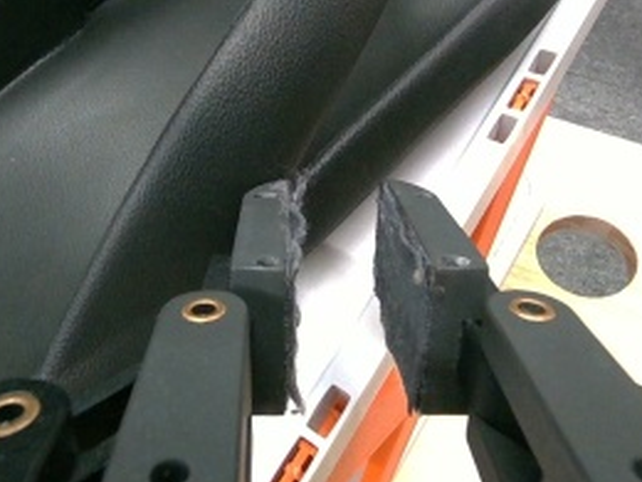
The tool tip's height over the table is 19cm.
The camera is 29cm above the table.
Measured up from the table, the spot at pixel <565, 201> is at 0cm.
